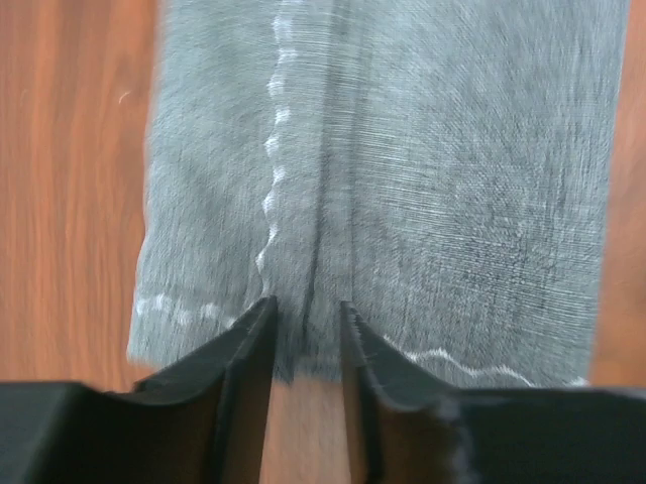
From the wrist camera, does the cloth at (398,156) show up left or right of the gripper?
right
